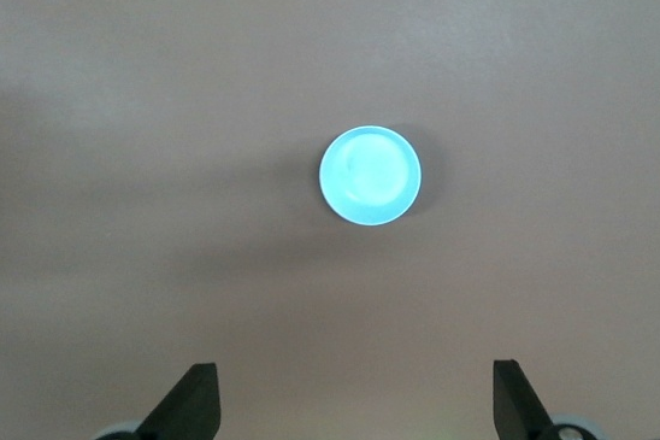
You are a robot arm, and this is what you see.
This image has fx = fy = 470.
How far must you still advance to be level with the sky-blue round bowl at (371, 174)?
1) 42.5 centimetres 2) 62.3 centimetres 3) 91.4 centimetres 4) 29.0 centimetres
1
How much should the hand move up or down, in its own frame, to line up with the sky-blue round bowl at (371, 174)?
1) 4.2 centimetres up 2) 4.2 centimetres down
1
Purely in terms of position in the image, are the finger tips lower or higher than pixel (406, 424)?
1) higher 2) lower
1
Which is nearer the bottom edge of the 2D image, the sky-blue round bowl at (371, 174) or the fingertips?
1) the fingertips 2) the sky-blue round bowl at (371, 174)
1
